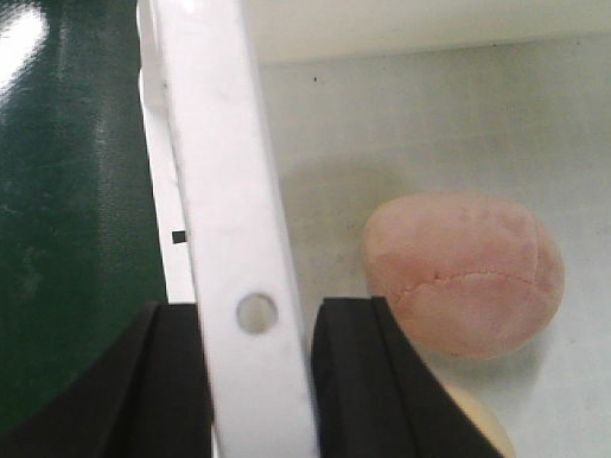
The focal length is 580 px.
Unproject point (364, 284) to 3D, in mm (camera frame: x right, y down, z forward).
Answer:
(31, 29, 315)

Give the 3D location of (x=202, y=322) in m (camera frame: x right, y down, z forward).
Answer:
(-0.015, 0.014, 0.087)

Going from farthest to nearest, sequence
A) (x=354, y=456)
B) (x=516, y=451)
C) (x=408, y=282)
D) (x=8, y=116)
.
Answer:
(x=516, y=451) > (x=8, y=116) > (x=408, y=282) > (x=354, y=456)

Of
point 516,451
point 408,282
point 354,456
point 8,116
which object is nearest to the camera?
point 354,456

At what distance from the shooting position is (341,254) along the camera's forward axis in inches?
12.50

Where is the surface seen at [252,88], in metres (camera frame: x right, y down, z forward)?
(-0.009, -0.024, 0.096)

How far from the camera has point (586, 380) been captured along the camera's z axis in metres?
0.338

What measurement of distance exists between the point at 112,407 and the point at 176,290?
0.729ft

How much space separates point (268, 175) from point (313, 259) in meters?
0.222

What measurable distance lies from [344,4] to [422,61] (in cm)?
10.3

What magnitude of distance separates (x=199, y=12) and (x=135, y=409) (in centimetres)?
6.4

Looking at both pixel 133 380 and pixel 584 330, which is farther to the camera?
pixel 584 330

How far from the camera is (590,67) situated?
1.215 feet

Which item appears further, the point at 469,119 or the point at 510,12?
the point at 469,119

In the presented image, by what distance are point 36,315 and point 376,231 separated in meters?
0.171

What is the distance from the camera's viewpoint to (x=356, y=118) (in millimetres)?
332

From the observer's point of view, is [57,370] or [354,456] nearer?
[354,456]

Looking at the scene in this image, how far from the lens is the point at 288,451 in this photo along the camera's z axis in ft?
0.280

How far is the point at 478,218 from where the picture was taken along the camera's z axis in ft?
0.905

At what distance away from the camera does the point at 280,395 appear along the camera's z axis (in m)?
0.087

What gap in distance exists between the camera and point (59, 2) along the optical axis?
31.1cm

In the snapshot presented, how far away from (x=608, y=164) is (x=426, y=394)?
0.330 meters

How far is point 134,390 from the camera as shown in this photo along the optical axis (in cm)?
8.3
